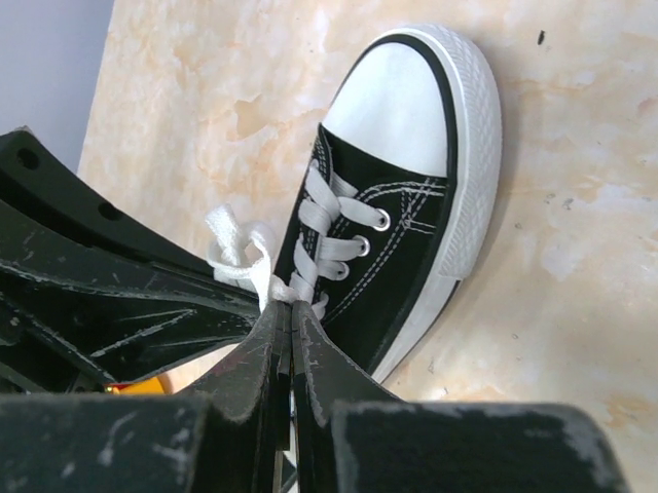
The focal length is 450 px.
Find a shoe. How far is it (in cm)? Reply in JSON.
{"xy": [397, 192], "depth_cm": 17.5}
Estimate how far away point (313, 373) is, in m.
0.09
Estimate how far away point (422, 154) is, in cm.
16.9
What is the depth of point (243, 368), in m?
0.09
